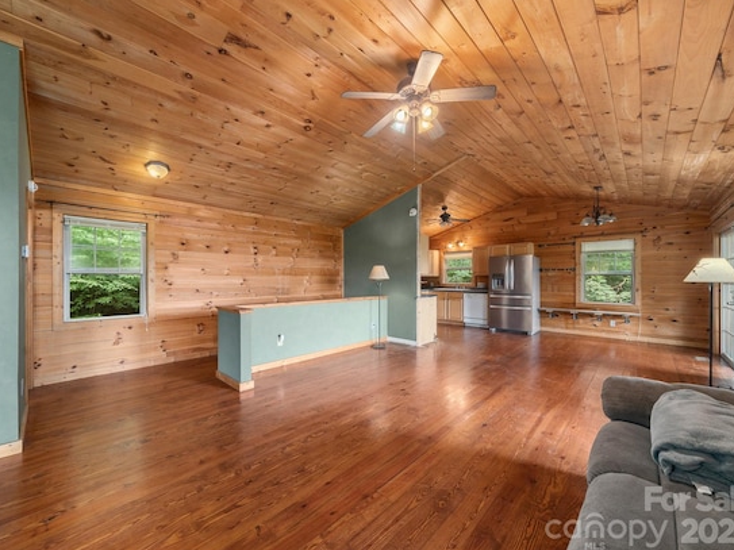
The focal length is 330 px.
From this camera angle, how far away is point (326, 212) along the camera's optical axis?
6.28 meters

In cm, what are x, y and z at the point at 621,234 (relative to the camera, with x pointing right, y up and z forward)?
(491, 78, 675)

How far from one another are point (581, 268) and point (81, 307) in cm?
870

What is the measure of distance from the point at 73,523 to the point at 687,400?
9.82 feet

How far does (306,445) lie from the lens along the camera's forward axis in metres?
2.46

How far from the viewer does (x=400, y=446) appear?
247cm

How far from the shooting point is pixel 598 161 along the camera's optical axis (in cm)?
439

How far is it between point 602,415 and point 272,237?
5110mm

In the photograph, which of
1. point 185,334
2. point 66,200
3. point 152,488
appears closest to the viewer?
point 152,488

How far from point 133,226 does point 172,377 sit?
2.10m

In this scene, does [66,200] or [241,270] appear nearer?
[66,200]

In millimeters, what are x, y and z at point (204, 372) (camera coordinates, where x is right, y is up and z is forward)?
(-2110, -1262, 4209)

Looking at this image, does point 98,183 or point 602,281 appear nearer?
point 98,183

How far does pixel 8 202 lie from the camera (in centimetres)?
218

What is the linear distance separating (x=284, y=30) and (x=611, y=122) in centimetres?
289

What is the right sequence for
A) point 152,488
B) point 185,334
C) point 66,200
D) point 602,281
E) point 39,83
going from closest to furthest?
point 152,488 < point 39,83 < point 66,200 < point 185,334 < point 602,281

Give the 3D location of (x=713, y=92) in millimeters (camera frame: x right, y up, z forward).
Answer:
(2225, 1177, 2283)

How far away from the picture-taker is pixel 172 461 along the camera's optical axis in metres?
2.20

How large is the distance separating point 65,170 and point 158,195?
1.01m

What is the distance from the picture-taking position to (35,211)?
3590 mm

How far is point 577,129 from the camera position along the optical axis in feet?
11.2

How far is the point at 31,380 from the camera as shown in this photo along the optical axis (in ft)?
11.5

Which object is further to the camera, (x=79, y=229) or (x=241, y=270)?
(x=241, y=270)
